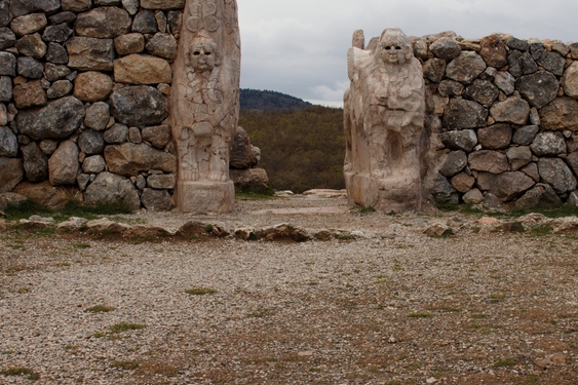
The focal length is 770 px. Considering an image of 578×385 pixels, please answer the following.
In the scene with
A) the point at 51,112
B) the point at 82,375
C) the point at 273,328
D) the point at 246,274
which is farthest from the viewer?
the point at 51,112

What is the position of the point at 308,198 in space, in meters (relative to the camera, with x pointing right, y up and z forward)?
(0.37, -0.11, 14.46)

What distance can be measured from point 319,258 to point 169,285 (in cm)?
162

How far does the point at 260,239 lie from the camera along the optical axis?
803cm

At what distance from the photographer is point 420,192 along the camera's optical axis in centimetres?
1109

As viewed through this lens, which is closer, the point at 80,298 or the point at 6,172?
the point at 80,298

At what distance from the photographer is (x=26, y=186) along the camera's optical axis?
1112cm

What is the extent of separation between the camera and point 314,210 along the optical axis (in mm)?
11533

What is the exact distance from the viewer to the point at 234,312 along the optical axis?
510 centimetres

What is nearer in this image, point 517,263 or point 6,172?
point 517,263

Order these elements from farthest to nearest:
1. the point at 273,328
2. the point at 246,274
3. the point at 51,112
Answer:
the point at 51,112 > the point at 246,274 > the point at 273,328

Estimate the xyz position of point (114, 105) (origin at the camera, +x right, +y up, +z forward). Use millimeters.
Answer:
(-2443, 1227, 10942)

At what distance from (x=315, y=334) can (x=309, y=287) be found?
1.22m

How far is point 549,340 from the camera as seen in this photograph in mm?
4167

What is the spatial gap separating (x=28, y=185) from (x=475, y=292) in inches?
300

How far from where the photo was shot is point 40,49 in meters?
10.9

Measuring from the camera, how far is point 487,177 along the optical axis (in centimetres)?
1156

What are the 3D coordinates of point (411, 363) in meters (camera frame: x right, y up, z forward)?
(0.63, -0.88, 3.97)

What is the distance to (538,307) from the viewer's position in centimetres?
492

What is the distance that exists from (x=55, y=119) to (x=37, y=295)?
18.8 feet

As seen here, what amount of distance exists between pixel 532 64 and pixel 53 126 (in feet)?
23.1

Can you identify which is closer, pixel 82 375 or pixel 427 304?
pixel 82 375

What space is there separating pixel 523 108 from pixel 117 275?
23.9ft
